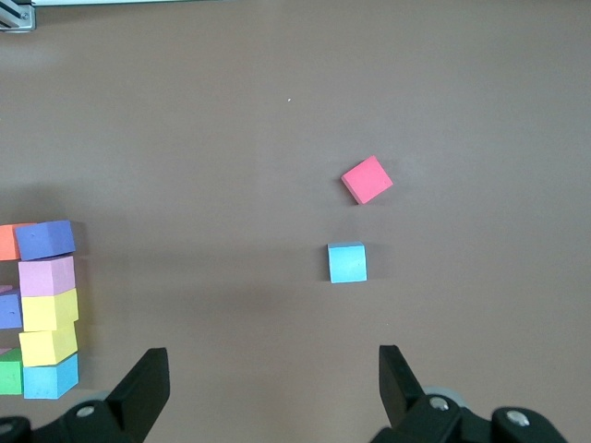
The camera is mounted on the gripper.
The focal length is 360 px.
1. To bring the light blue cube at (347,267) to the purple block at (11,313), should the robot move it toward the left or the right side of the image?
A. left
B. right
A.
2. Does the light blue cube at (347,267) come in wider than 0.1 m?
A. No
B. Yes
A.
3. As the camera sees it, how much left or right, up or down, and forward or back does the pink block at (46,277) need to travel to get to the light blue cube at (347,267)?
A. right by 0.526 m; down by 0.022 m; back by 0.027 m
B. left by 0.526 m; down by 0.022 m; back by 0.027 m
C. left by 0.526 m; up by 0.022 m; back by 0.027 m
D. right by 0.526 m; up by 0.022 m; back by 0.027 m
D.
